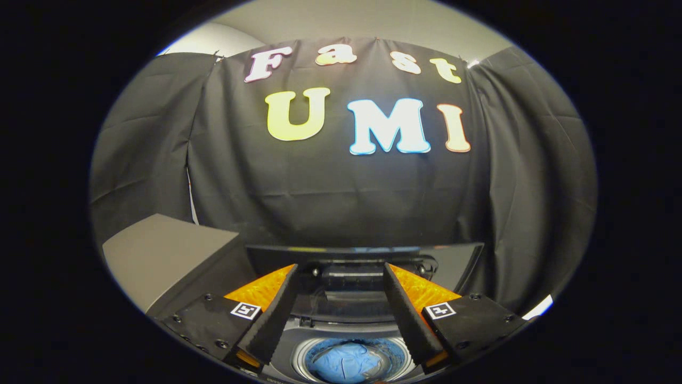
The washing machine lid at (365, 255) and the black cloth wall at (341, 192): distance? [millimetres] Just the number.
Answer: 570
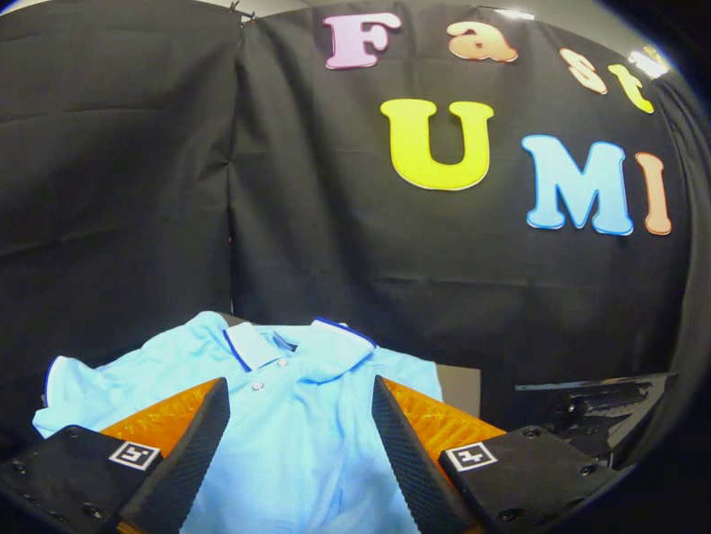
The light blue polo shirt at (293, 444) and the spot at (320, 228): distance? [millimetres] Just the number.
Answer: 725
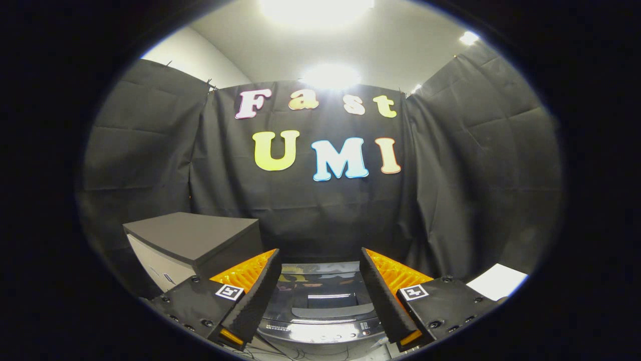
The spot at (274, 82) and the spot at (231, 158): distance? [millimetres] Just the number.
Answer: 833
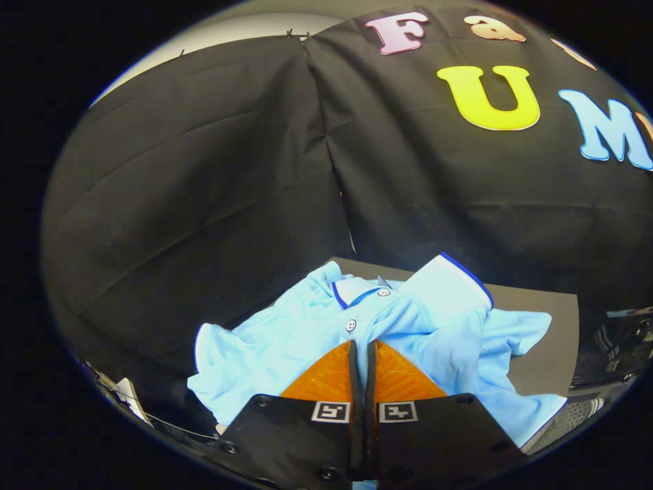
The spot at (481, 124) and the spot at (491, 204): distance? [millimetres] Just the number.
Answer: 305
